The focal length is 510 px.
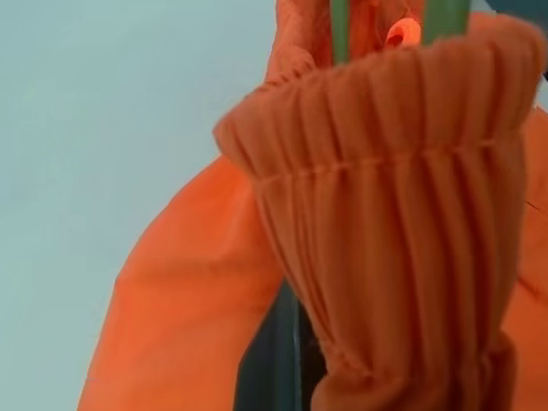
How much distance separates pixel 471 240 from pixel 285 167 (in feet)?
0.099

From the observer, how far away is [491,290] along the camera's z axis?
0.075 meters

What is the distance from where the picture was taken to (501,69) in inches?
2.90

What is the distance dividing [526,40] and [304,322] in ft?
0.178

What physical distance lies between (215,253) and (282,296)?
33mm

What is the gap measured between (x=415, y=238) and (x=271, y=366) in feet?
0.091

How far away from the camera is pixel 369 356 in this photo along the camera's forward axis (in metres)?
0.070

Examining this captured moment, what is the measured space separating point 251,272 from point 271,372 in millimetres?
36

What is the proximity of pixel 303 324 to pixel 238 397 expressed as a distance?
0.046ft

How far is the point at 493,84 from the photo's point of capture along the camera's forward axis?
7.4 cm

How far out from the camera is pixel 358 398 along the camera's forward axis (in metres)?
0.066

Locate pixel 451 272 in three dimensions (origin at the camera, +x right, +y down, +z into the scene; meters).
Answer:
(0.026, 0.010, 0.073)

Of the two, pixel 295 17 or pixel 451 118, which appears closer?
pixel 451 118

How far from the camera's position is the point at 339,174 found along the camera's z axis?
0.238 ft

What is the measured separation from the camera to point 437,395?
2.70 inches

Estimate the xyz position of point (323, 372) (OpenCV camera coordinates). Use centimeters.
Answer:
(0.7, 2.4, 7.0)

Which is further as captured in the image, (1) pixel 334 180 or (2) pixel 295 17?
(2) pixel 295 17

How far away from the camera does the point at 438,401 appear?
6.8 centimetres

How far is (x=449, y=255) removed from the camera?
73 millimetres

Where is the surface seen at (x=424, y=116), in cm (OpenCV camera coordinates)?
(2.2, -1.3, 7.2)
